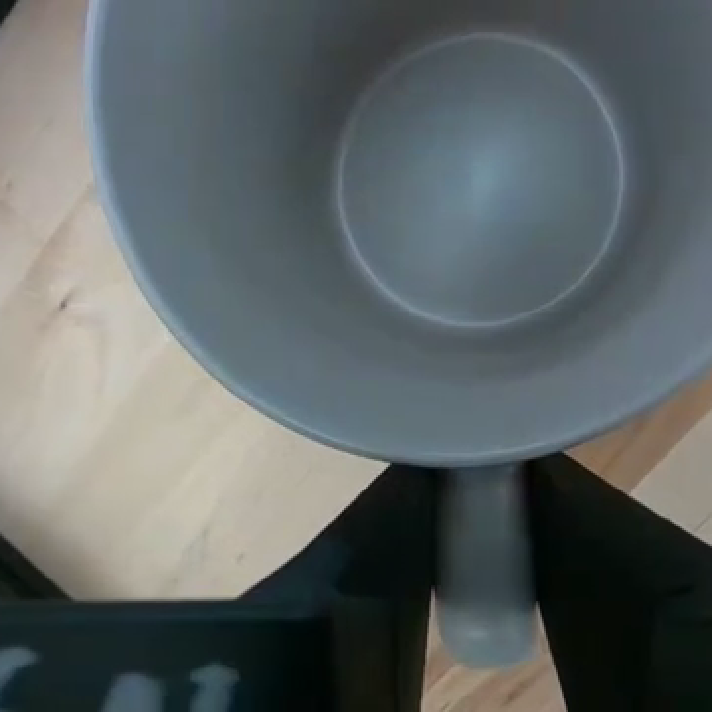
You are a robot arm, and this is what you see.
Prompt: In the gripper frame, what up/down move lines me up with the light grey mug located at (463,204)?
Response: Up: 1.6 in.

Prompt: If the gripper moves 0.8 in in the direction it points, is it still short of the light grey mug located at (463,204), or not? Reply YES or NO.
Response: YES.

